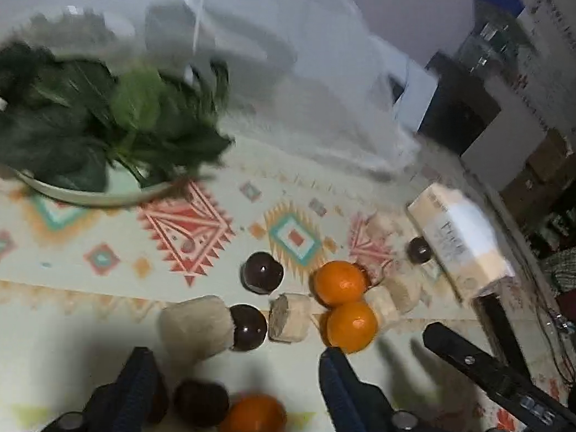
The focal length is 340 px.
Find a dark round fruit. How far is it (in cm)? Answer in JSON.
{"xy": [202, 402], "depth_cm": 15.3}
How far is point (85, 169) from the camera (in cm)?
19.9
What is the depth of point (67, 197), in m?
0.200
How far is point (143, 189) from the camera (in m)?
0.218
